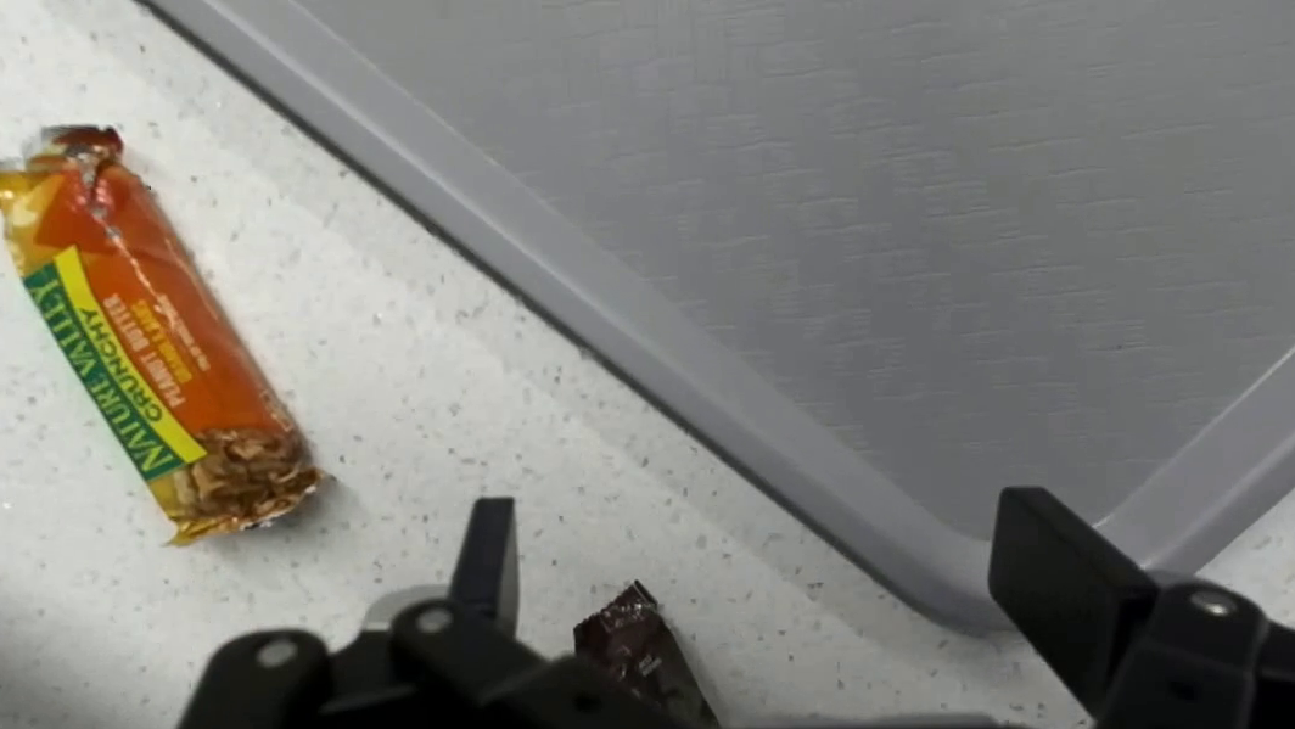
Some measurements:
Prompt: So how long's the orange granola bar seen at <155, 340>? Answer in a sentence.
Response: The longest visible dimension of the orange granola bar seen at <155, 340> is 12.1 centimetres.

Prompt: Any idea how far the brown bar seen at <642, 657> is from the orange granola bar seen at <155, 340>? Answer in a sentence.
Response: The 3D distance between the brown bar seen at <642, 657> and the orange granola bar seen at <155, 340> comes to 16.5 centimetres.

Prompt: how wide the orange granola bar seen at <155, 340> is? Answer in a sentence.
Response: The breadth of the orange granola bar seen at <155, 340> is about 4.4 centimetres.

